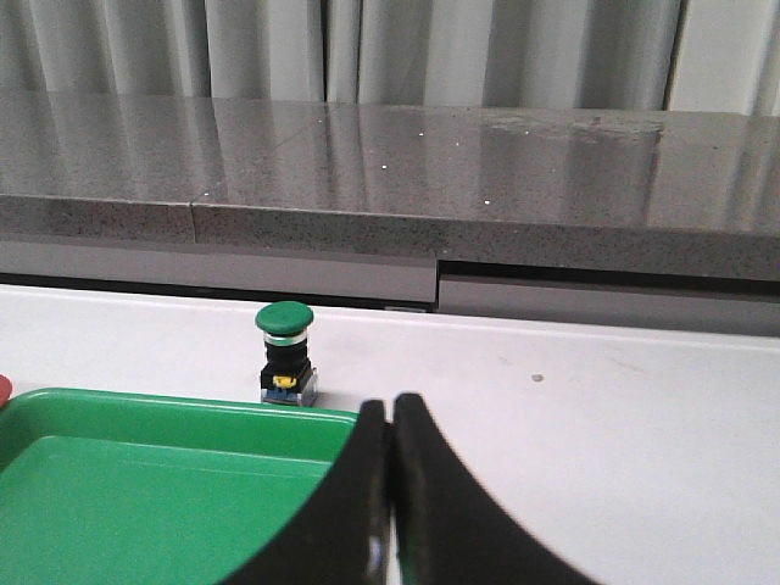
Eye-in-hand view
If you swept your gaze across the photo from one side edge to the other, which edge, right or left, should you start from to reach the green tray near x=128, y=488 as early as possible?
left
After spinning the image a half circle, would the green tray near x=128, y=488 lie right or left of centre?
right
